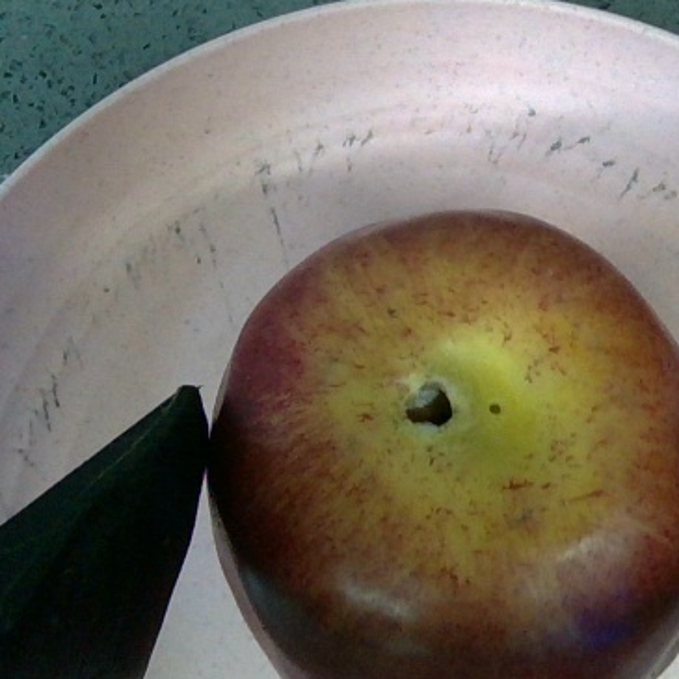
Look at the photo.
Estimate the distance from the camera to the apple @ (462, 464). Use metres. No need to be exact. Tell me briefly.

0.09 m or so.

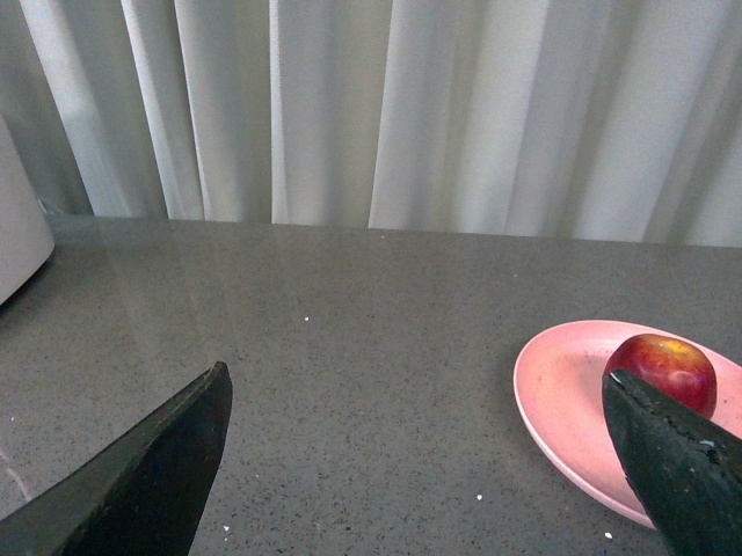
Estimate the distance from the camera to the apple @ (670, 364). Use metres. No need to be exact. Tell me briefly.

0.36 m or so.

